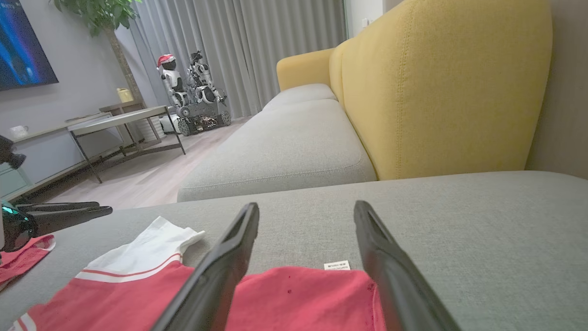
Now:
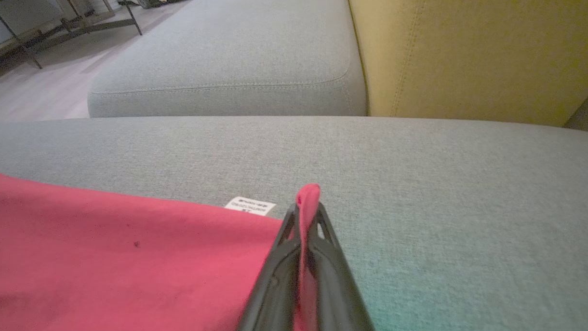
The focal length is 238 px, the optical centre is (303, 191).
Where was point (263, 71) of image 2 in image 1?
[305, 164]
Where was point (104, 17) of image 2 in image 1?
[152, 144]
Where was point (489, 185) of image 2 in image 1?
[460, 199]
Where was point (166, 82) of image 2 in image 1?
[239, 177]
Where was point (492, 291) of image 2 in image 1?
[467, 237]
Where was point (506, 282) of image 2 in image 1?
[474, 233]
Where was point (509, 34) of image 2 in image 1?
[456, 125]
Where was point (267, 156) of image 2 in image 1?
[329, 201]
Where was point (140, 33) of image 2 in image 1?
[184, 153]
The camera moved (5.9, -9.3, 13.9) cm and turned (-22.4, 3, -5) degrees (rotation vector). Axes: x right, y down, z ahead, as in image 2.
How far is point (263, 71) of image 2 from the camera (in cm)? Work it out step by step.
Same point in image 1: (305, 164)
Lens distortion: small
Corrected for the turn = (305, 164) rotated by (22.4, -3, 5) degrees = (299, 60)
Shift in x = 299 − 263 = 36 px
Pixels from centre = 299 − 303 = -4 px
Depth = (focal length × move right − pixels from centre × move ahead) / shift = (238 × 5.9 − (-4) × 13.9) / 36 = (1404.2 − (-55.6)) / 36 = 1459.8 / 36 = 40.5 cm
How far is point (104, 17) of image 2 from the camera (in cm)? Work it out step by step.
Same point in image 1: (152, 144)
Lens distortion: too large to triangulate
Depth by eye ≈ 222.6 cm
